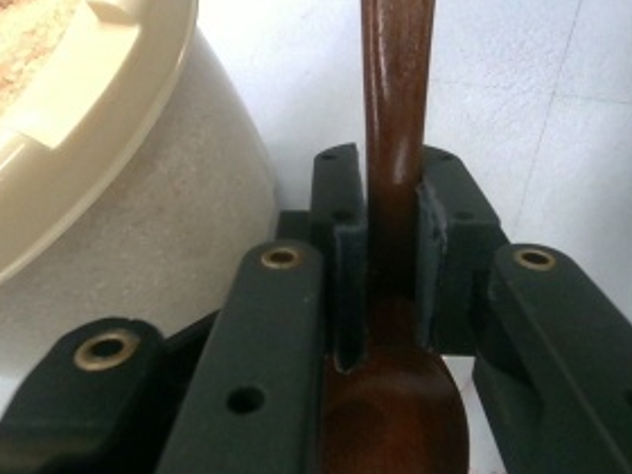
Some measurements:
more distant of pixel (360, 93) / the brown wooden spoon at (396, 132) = Pixel (360, 93).
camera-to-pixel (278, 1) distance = 36.7 centimetres.
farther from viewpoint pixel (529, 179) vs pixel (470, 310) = Pixel (529, 179).
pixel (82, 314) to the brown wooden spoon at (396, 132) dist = 13.6 centimetres.
